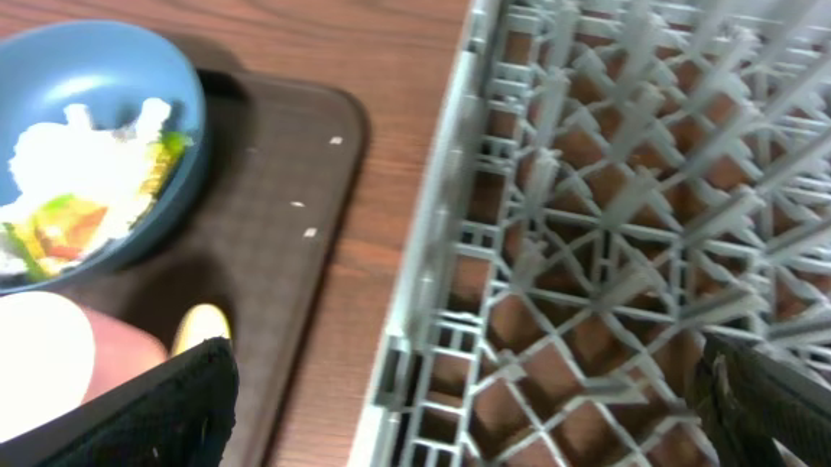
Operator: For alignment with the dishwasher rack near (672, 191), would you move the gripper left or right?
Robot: right
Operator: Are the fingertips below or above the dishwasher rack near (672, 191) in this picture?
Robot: below
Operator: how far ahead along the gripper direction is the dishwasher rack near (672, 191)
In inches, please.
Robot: 9.2 in
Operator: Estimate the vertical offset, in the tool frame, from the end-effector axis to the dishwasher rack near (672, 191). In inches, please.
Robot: down: 2.3 in
